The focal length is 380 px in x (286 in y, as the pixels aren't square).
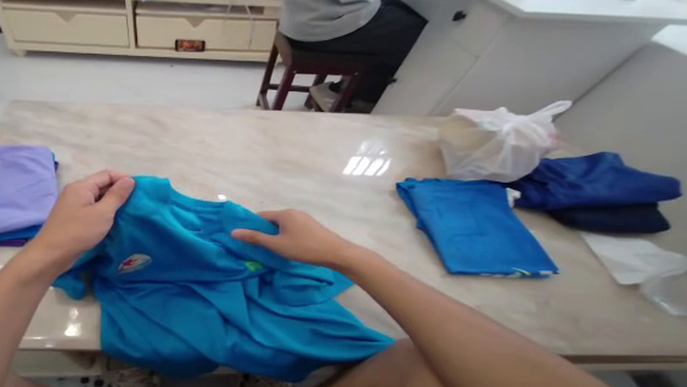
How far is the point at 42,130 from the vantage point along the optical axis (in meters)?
0.638

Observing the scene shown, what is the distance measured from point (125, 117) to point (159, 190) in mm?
520

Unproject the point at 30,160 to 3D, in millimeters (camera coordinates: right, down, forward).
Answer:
(-495, -76, 493)

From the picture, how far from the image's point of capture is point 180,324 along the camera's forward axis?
43.1 cm

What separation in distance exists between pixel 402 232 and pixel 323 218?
130 millimetres

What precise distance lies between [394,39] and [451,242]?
0.987 metres

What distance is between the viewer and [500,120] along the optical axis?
82.9 centimetres

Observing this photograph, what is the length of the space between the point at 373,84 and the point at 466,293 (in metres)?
1.140

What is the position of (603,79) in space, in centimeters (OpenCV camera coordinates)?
(58.0, -36.3, 123.5)

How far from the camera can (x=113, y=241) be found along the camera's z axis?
1.169ft

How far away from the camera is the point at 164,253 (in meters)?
0.409

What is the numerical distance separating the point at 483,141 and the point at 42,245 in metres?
0.749

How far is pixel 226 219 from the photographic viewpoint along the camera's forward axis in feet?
1.643

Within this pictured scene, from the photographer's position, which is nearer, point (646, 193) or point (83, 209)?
point (83, 209)

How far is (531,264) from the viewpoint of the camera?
73.2cm

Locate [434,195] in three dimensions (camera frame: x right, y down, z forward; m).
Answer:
(0.145, 0.006, 0.783)

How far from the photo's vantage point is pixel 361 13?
119.0 centimetres

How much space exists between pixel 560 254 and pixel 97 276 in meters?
0.744

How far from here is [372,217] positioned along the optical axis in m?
0.729
